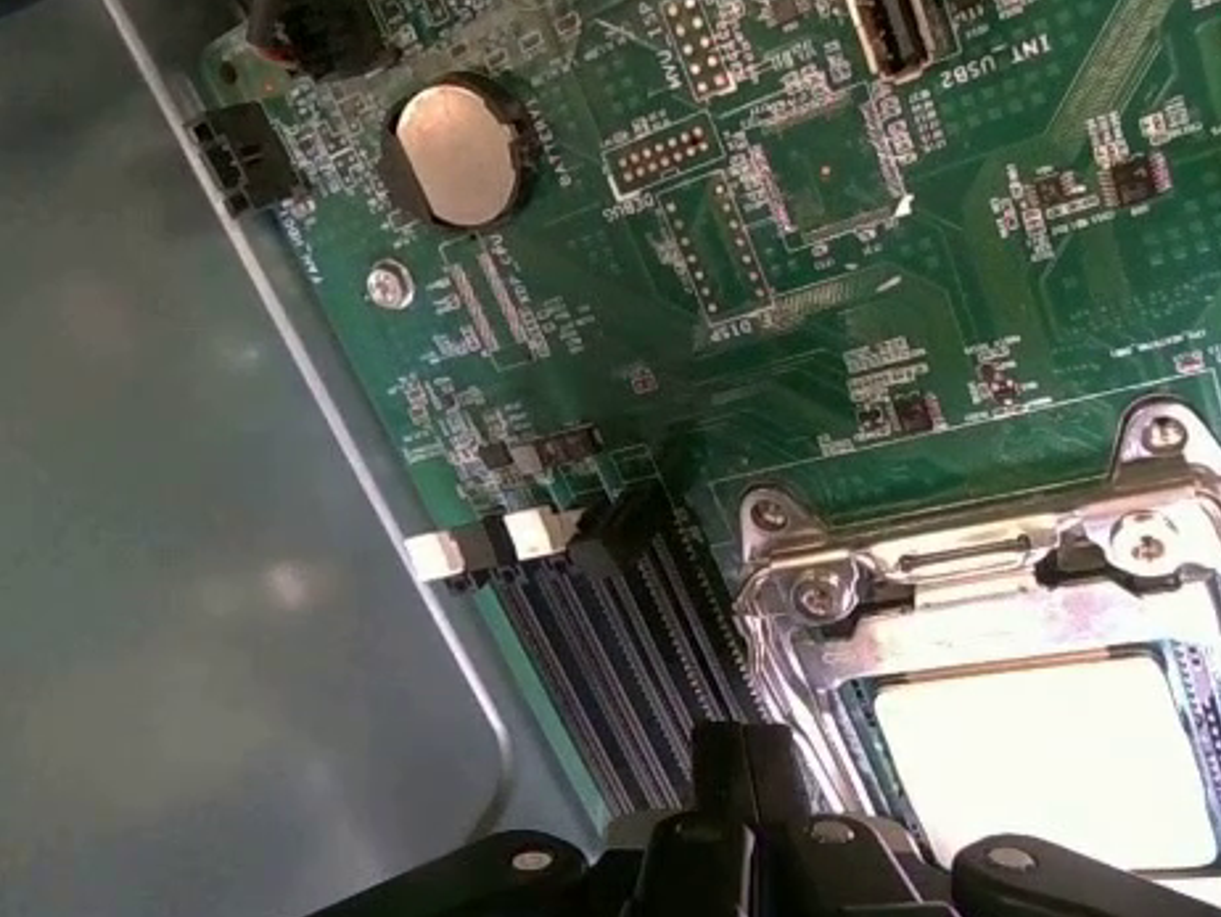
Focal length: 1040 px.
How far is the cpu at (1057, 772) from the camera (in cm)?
15.4
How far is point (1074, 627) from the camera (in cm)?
14.2
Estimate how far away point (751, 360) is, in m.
0.15
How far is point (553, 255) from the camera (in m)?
0.16
